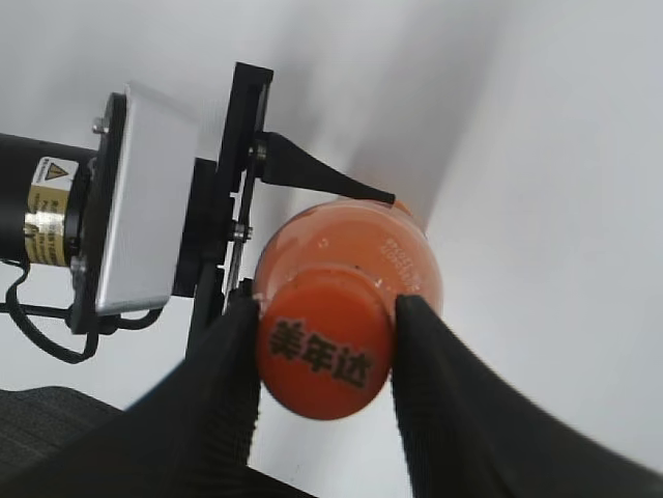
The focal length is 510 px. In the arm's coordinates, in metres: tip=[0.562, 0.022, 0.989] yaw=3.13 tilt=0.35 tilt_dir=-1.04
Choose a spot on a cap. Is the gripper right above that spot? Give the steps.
Cap: at (324, 354)
Where the gripper would land: (328, 336)
Error right in the image ~ 0.002 m
Error up in the image ~ 0.002 m
Image right, in the arm's axes = (cos(yaw), sin(yaw)) = (cos(3.13), sin(3.13)) = (-1.000, 0.012)
Image up, in the arm's axes = (-sin(yaw), cos(yaw)) = (-0.012, -1.000)
Move = error right * image right + error up * image up = 0.002 * (-1.000, 0.012) + 0.002 * (-0.012, -1.000) = (-0.002, -0.002) m
Goal = tip + move = (0.562, 0.022) + (-0.002, -0.002) = (0.560, 0.020) m
Length of the move = sqrt((-0.002)**2 + (-0.002)**2) = 0.003 m
Lined up (within 0.02 m)? 0.003 < 0.02, so yes
